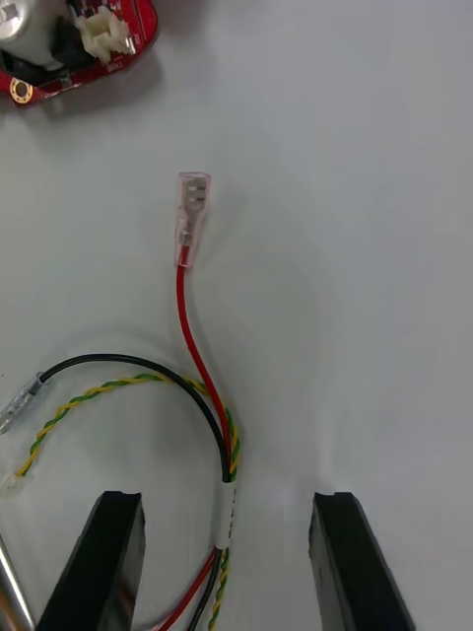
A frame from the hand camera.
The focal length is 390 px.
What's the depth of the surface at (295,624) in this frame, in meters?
0.124m
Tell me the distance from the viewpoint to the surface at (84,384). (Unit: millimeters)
111mm
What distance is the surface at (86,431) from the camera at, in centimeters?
11.4cm
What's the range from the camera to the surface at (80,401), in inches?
4.4in
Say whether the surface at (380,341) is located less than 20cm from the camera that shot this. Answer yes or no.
yes
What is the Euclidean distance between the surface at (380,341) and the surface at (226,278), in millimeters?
44mm
